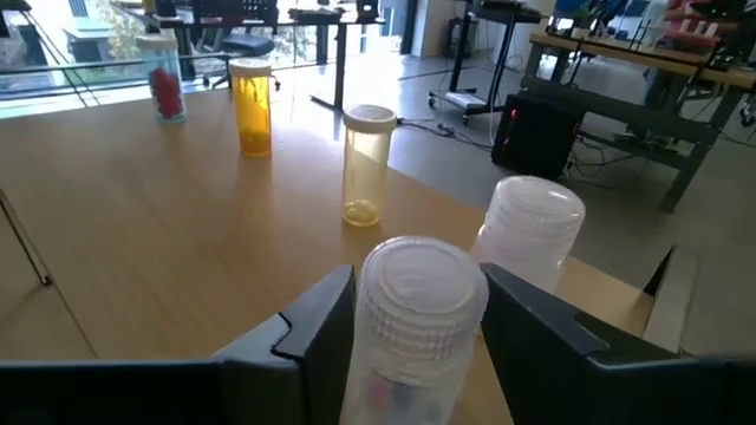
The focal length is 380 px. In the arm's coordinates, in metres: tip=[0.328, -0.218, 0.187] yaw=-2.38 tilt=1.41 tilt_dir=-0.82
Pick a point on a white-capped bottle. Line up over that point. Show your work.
White-capped bottle: at (416, 309)
Going straight down, the gripper lands at: (422, 277)
Gap right in the image ≈ -0.004 m
Gap up in the image ≈ -0.022 m
Image right, in the arm's axes = (cos(yaw), sin(yaw)) = (cos(-2.38), sin(-2.38)) = (-0.724, -0.690)
Image up, in the arm's axes = (-sin(yaw), cos(yaw)) = (0.690, -0.724)
Move = gap right * image right + gap up * image up = -0.004 * (-0.724, -0.690) + (-0.022) * (0.690, -0.724) = (-0.012, 0.019) m
Goal = tip + move = (0.328, -0.218) + (-0.012, 0.019) = (0.316, -0.199) m
Distance to move = sqrt((-0.012)^2 + 0.019^2) = 0.022 m
Already lined up (within 0.02 m)? 0.022 >= 0.02, so no
